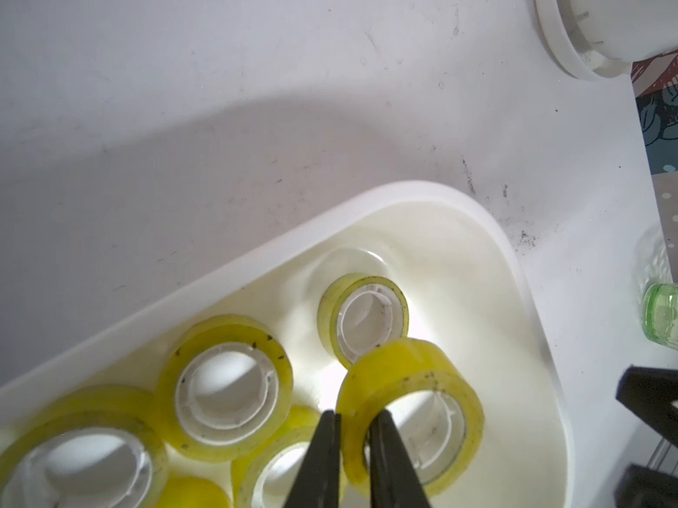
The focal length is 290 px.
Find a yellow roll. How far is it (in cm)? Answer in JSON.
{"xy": [351, 285], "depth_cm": 13.2}
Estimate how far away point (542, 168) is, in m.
0.21
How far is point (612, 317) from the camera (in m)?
0.26
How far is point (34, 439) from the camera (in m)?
0.09
